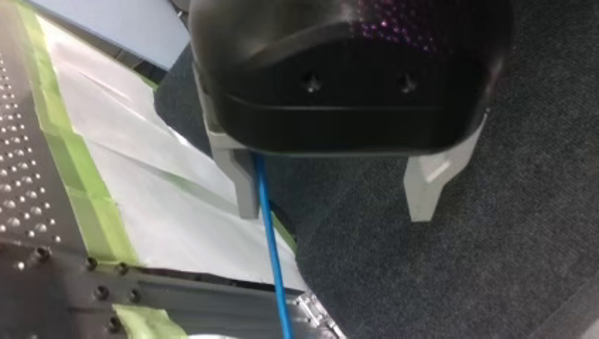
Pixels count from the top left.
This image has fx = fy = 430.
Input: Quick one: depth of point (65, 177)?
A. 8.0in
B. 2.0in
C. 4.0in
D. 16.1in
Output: D
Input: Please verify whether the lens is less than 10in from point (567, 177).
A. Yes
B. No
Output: B
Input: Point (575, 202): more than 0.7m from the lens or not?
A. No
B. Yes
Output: A
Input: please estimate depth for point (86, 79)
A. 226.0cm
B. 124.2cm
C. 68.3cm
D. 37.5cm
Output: C
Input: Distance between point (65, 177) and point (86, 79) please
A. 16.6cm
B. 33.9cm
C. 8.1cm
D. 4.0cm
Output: B
